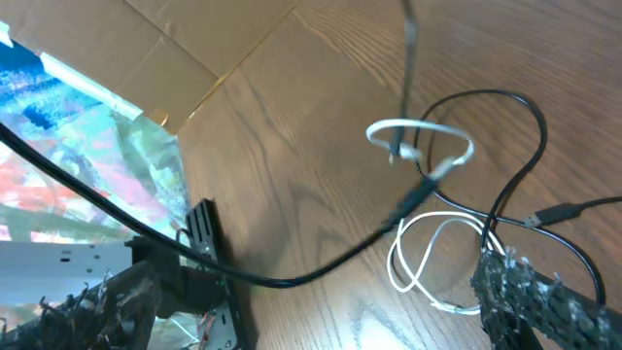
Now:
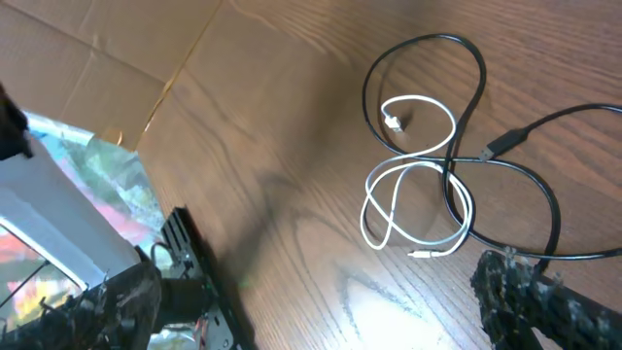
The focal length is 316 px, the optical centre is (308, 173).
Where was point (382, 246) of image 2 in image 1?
[406, 289]
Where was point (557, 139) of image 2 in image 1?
[613, 224]
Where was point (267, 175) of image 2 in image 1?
[302, 189]
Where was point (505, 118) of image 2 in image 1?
[559, 189]
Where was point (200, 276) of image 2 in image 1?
[216, 271]
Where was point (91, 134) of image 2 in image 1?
[140, 111]
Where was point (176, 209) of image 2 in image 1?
[204, 200]
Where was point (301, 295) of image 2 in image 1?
[313, 315]
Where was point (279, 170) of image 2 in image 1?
[315, 187]
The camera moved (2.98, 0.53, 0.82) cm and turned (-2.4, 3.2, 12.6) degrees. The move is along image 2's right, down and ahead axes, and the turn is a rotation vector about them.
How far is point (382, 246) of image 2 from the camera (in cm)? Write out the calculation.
Match in image 1: (406, 289)
Lens distortion: small
With the camera's turn undone = (406, 289) rotated by (2.4, -3.2, -12.6) degrees = (407, 251)
Disparity in x = 407 − 382 = 25 px
Pixels from centre = 407 − 308 = 99 px
Depth = (focal length × move right − pixels from centre × move ahead) ÷ disparity = (316 × 2.98 − 99 × 0.82) ÷ 25 = (941.68 − 81.18) ÷ 25 = 860.5 ÷ 25 = 34.4 cm
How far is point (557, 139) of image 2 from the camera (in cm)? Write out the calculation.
Match in image 1: (613, 224)
Lens distortion: small
With the camera's turn undone = (613, 224) rotated by (2.4, -3.2, -12.6) degrees = (582, 146)
Disparity in x = 582 − 557 = 25 px
Pixels from centre = 582 − 308 = 274 px
Depth = (focal length × move right − pixels from centre × move ahead) ÷ disparity = (316 × 2.98 − 274 × 0.82) ÷ 25 = (941.68 − 224.68) ÷ 25 = 717 ÷ 25 = 28.7 cm
